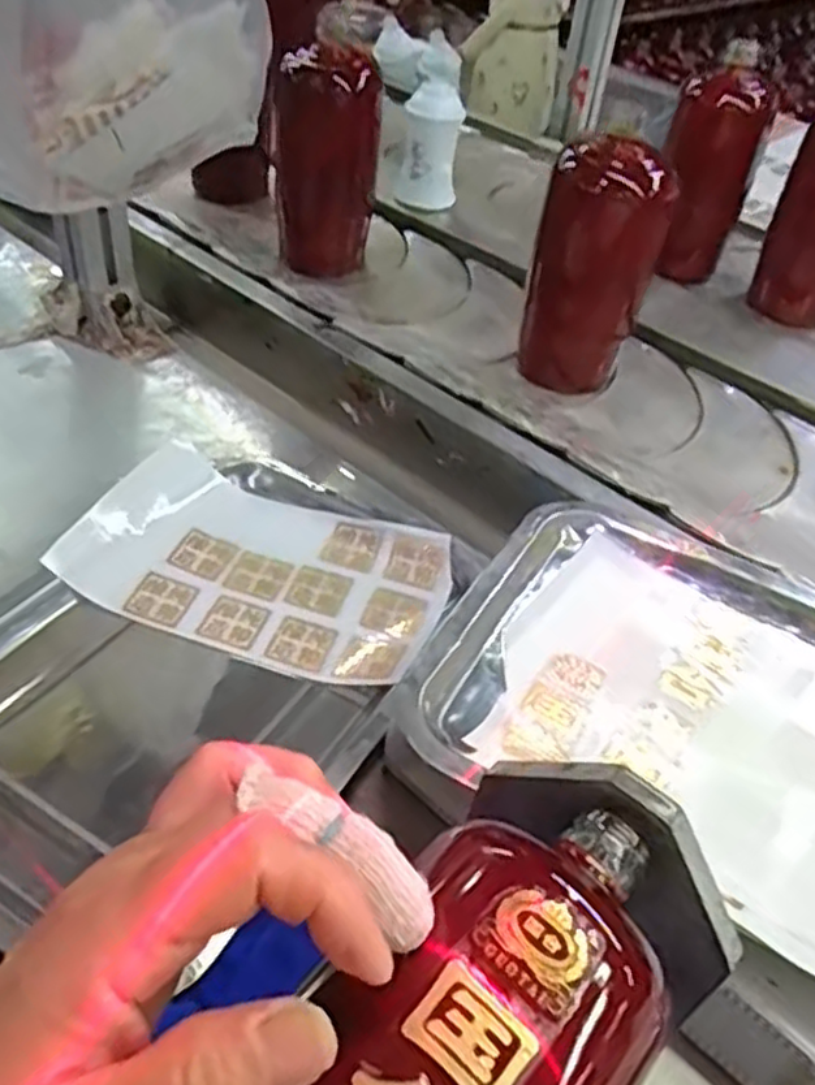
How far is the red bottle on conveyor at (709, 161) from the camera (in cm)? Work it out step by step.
Opposite edges: (751, 40), (664, 278)
Physical size ≈ 22.9 cm
Apparent size = √((751 - 664)² + (278 - 40)²) = 253 px
Focal length ≈ 840 px
Distance = focal length · physical size / apparent size = 840 · 22.9 / 253 = 76.0 cm
